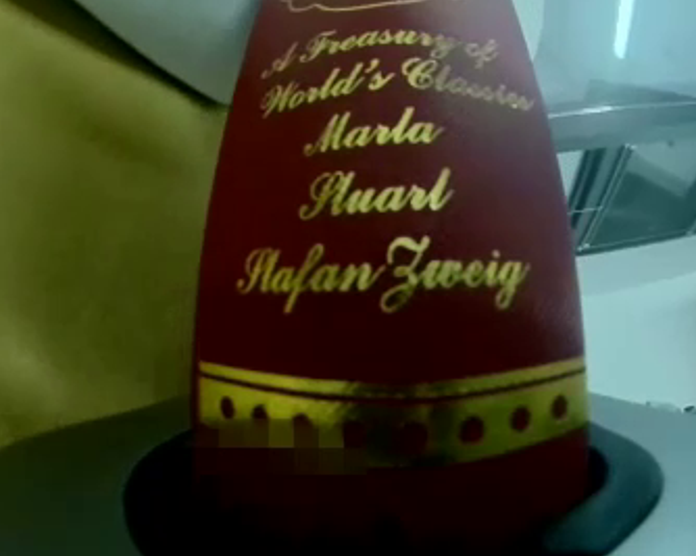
So which is further, the spot at (x=601, y=232) or the spot at (x=582, y=130)? -> the spot at (x=601, y=232)
So which is further, the spot at (x=636, y=357) or the spot at (x=622, y=163)? -> the spot at (x=636, y=357)
Roughly how far is the spot at (x=601, y=232) from the spot at (x=582, y=130) in the actual scene? -> ~0.9 m
How far does the spot at (x=622, y=163) sit from the spot at (x=594, y=250)? -> ~0.8 m
For this image, determine the depth of the spot at (x=594, y=250). -> ~1.6 m
Estimate depth: the spot at (x=603, y=284). -> ~1.5 m
